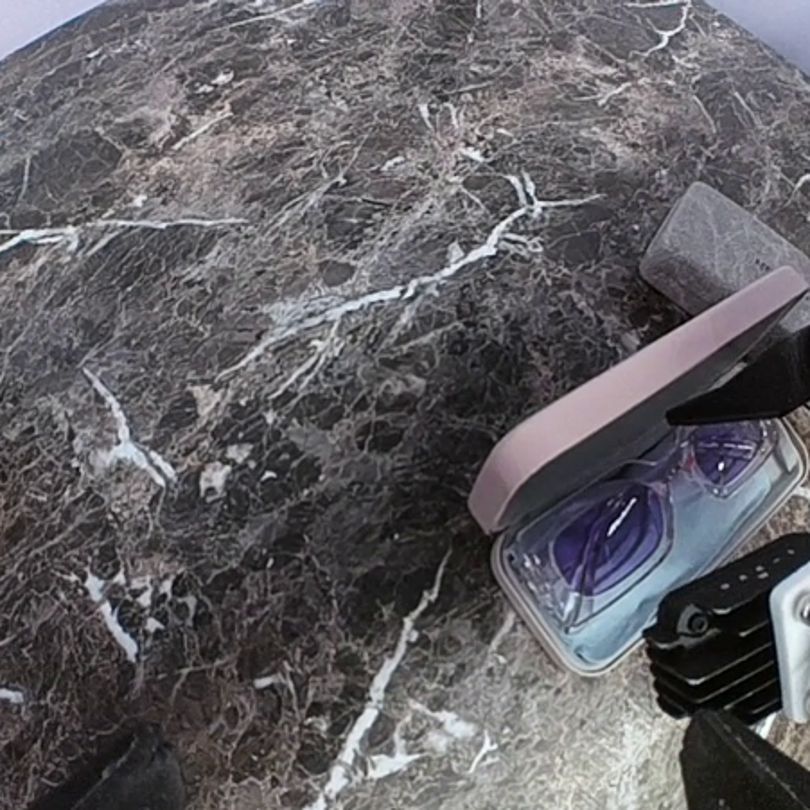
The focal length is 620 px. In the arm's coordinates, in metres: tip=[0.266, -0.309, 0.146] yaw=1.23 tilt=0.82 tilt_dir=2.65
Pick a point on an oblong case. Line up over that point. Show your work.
Oblong case: at (634, 413)
Where the gripper would land: (377, 714)
Offset right in the image: about 0.074 m
Offset up in the image: about 0.092 m
Image right, in the arm's axes = (cos(yaw), sin(yaw)) = (cos(1.23), sin(1.23)) = (0.334, 0.942)
Image up, in the arm's axes = (-sin(yaw), cos(yaw)) = (-0.942, 0.334)
Move = offset right * image right + offset up * image up = 0.074 * (0.334, 0.942) + 0.092 * (-0.942, 0.334) = (-0.062, 0.100) m
New position = tip + move = (0.266, -0.309) + (-0.062, 0.100) = (0.204, -0.209) m
Length of the move = sqrt((-0.062)^2 + 0.100^2) = 0.118 m
Lined up already (within 0.02 m)? 0.118 >= 0.02, so no
